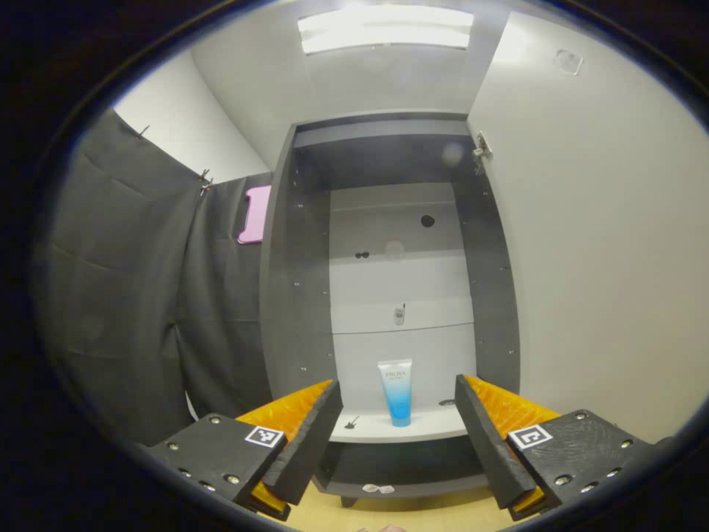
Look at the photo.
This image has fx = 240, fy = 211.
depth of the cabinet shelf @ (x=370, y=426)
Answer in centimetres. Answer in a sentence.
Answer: Along the camera's viewing axis, the cabinet shelf @ (x=370, y=426) is 32.9 centimetres out.
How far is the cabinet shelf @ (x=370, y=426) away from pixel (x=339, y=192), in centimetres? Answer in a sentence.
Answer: distance from the cabinet shelf @ (x=370, y=426) to pixel (x=339, y=192) is roughly 72.7 centimetres
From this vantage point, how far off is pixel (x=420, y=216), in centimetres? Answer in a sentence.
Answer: The distance from the camera to pixel (x=420, y=216) is 66.6 centimetres.
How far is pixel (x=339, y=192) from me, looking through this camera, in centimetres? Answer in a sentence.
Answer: Along the camera's viewing axis, pixel (x=339, y=192) is 73.9 centimetres out.
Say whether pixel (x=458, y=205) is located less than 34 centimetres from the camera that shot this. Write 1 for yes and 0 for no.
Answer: 0
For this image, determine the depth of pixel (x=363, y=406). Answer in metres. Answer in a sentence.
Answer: The depth of pixel (x=363, y=406) is 0.443 metres.
